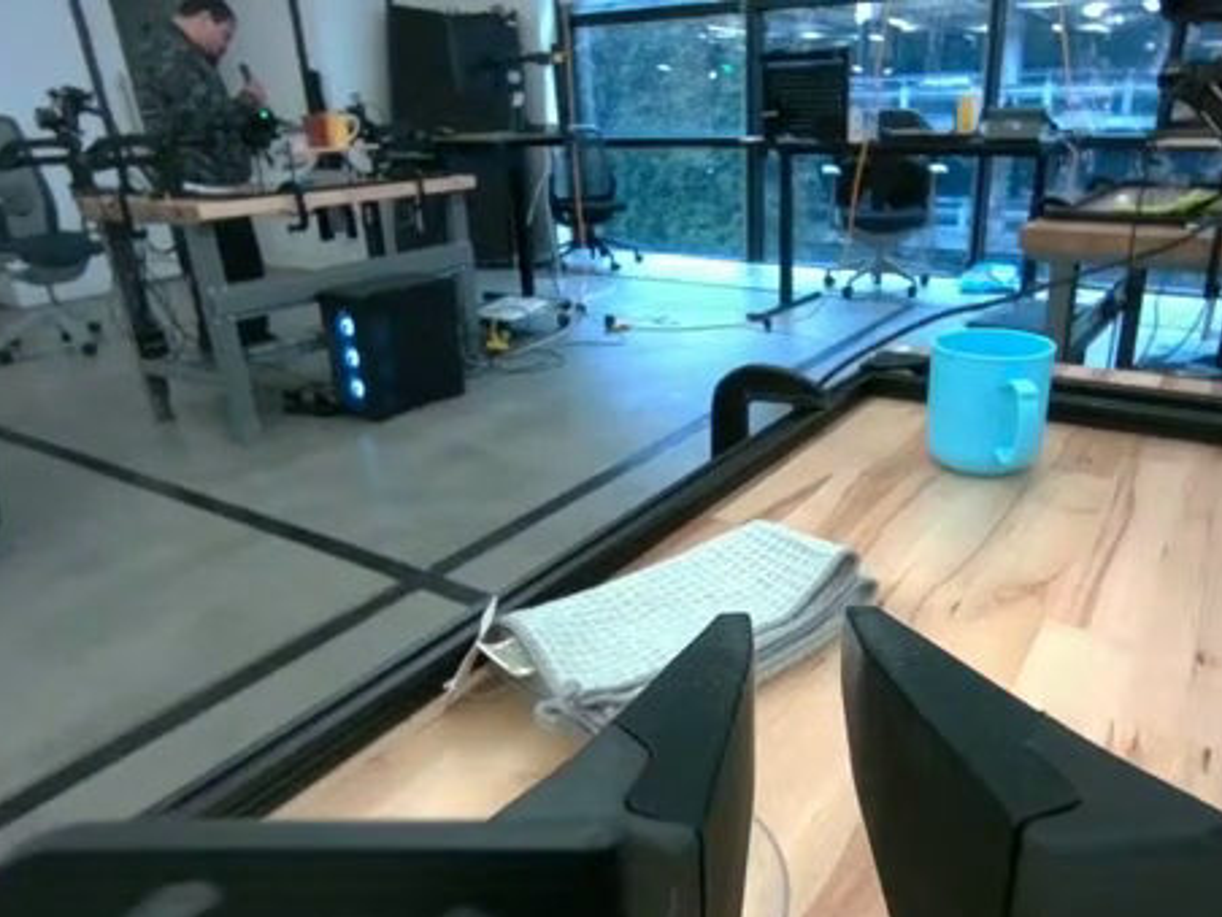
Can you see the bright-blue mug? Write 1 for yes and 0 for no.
1

